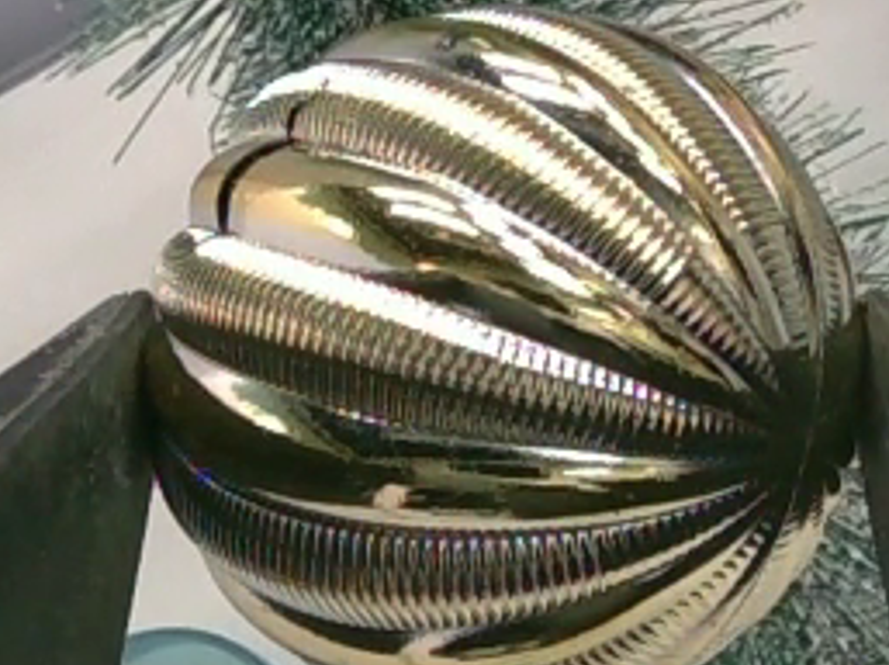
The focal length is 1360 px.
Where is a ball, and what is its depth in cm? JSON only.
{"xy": [510, 361], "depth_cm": 12.3}
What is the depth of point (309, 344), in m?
0.125
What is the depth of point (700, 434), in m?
0.127
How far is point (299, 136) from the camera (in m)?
0.136
